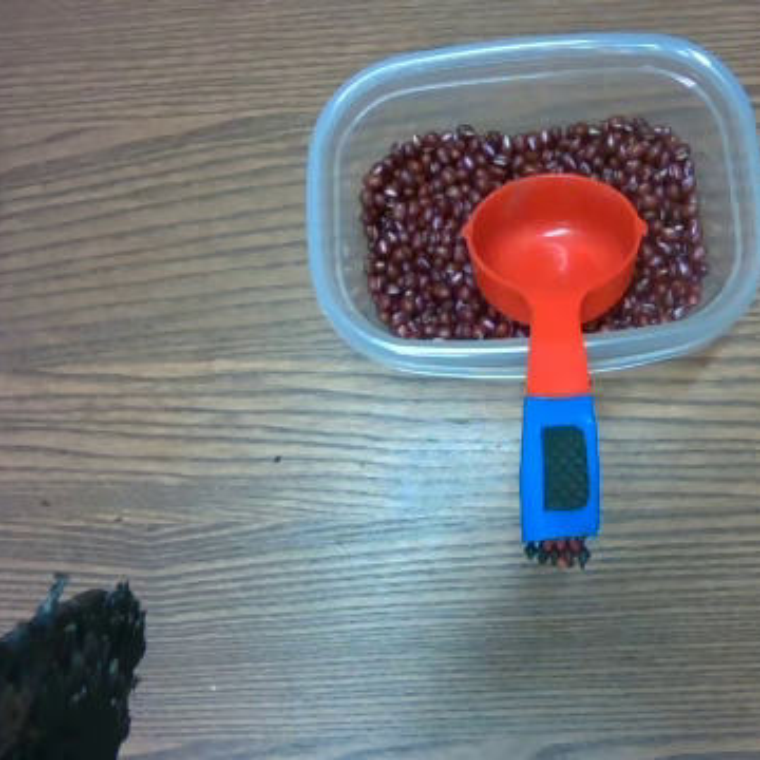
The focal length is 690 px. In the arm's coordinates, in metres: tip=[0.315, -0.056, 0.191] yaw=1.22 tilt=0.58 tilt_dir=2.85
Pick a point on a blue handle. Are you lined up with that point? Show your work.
Blue handle: pixel (558, 471)
Where the gripper would land: (500, 528)
Offset right in the image: about 0.018 m
Offset up in the image: about 0.023 m
Image right, in the arm's axes = (cos(yaw), sin(yaw)) = (cos(1.22), sin(1.22)) = (0.344, 0.939)
Image up, in the arm's axes = (-sin(yaw), cos(yaw)) = (-0.939, 0.344)
Move = offset right * image right + offset up * image up = 0.018 * (0.344, 0.939) + 0.023 * (-0.939, 0.344) = (-0.015, 0.025) m
New position = tip + move = (0.315, -0.056) + (-0.015, 0.025) = (0.300, -0.031) m
Length of the move = sqrt((-0.015)^2 + 0.025^2) = 0.029 m
Lined up (within 0.02 m)? 0.029 >= 0.02, so no
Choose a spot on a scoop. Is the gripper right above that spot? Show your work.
Scoop: pixel (554, 231)
Where the gripper would land: (500, 528)
Offset right in the image: about 0.022 m
Offset up in the image: about 0.122 m
Image right, in the arm's axes = (cos(yaw), sin(yaw)) = (cos(1.22), sin(1.22)) = (0.344, 0.939)
Image up, in the arm's axes = (-sin(yaw), cos(yaw)) = (-0.939, 0.344)
Move = offset right * image right + offset up * image up = 0.022 * (0.344, 0.939) + 0.122 * (-0.939, 0.344) = (-0.107, 0.063) m
New position = tip + move = (0.315, -0.056) + (-0.107, 0.063) = (0.208, 0.007) m
Length of the move = sqrt((-0.107)^2 + 0.063^2) = 0.124 m
Lined up (within 0.02 m)? 0.124 >= 0.02, so no
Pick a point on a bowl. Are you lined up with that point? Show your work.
Bowl: pixel (530, 83)
Where the gripper would land: (500, 528)
Offset right in the image: about 0.013 m
Offset up in the image: about 0.166 m
Image right, in the arm's axes = (cos(yaw), sin(yaw)) = (cos(1.22), sin(1.22)) = (0.344, 0.939)
Image up, in the arm's axes = (-sin(yaw), cos(yaw)) = (-0.939, 0.344)
Move = offset right * image right + offset up * image up = 0.013 * (0.344, 0.939) + 0.166 * (-0.939, 0.344) = (-0.151, 0.069) m
New position = tip + move = (0.315, -0.056) + (-0.151, 0.069) = (0.164, 0.013) m
Length of the move = sqrt((-0.151)^2 + 0.069^2) = 0.166 m
Lined up (within 0.02 m)? 0.166 >= 0.02, so no
